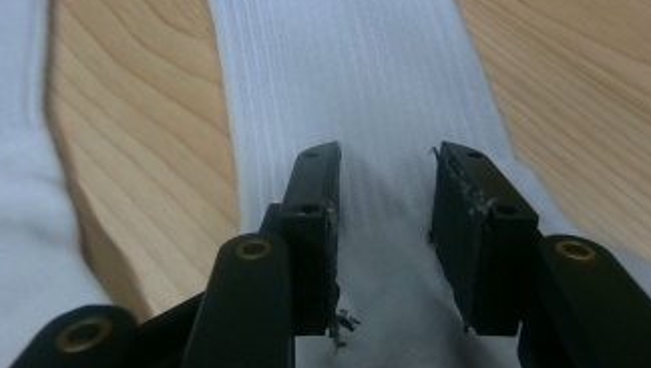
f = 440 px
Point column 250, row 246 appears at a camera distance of 7 centimetres.
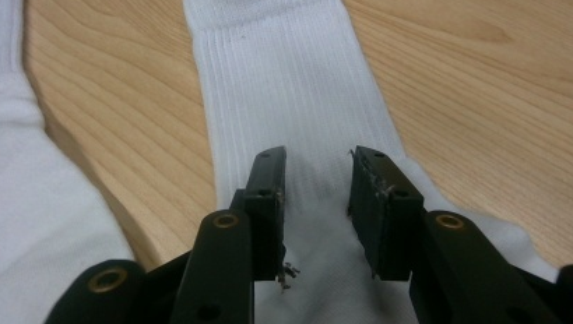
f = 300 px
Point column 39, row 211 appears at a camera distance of 11 centimetres.
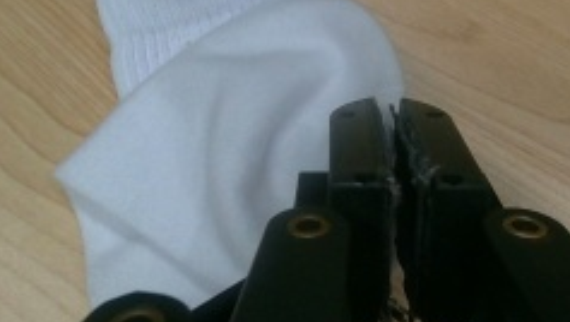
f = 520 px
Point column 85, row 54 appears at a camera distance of 16 centimetres.
